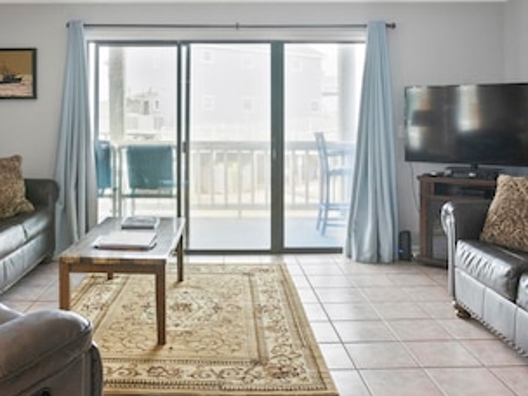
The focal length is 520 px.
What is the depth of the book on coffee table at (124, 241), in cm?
308.2
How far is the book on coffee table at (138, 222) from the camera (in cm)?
351.2
